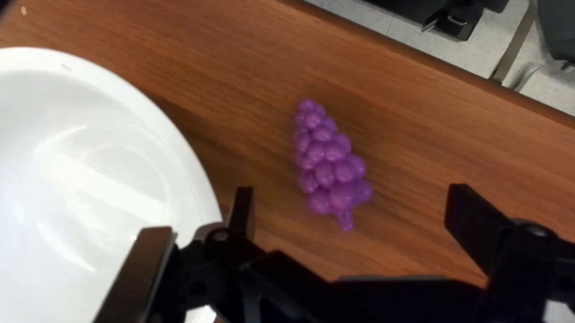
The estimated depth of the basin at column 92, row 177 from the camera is 26.8 cm.
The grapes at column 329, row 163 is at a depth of 21.8 cm.
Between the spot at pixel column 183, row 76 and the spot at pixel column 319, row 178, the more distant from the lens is the spot at pixel column 183, row 76.
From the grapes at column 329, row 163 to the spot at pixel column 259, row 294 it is 13.5 cm.
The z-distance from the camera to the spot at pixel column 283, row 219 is 26.4 cm.
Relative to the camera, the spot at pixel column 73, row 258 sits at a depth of 27.2 cm.
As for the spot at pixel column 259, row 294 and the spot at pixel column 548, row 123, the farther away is the spot at pixel column 548, row 123.
